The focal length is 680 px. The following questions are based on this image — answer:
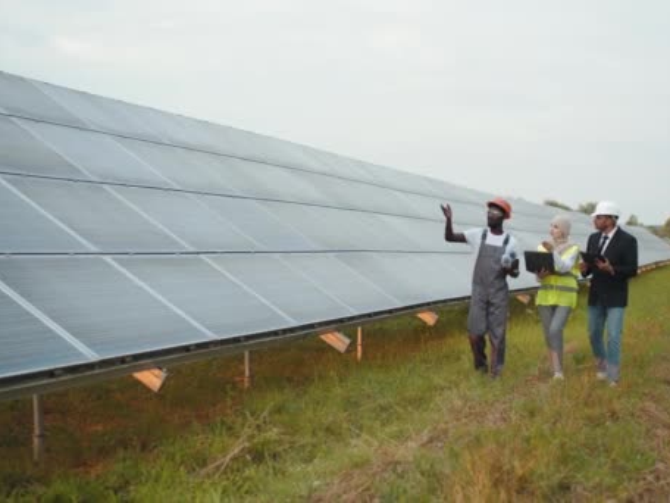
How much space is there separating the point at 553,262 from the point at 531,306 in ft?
35.0

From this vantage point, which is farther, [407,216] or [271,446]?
[407,216]

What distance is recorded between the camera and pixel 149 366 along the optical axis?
216 inches

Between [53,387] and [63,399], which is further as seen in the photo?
[63,399]

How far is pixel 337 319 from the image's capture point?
7.84m

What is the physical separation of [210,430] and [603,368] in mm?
4662

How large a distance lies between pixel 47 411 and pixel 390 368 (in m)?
4.19

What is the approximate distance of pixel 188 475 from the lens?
5194 mm

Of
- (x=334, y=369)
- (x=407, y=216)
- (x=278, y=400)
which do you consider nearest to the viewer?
(x=278, y=400)

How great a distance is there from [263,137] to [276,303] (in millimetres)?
9015

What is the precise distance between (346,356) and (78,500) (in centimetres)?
561

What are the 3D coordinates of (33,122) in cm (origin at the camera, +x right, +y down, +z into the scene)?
(-400, -170, 906)

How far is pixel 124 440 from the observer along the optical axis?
608 cm

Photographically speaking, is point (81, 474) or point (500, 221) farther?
point (500, 221)

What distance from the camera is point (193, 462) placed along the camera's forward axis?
18.0 ft

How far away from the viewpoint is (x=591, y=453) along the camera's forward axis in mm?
5258

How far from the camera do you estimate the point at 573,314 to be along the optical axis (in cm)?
1593

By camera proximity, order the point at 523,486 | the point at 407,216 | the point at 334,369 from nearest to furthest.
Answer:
the point at 523,486 → the point at 334,369 → the point at 407,216

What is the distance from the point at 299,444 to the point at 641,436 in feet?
9.57

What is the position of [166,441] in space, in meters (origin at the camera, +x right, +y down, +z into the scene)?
(-1.46, 1.65, 5.92)

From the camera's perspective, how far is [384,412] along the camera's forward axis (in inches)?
273

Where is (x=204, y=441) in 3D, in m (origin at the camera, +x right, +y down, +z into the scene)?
(-1.12, 1.65, 5.89)

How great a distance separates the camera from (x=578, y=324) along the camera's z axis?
13.8 m
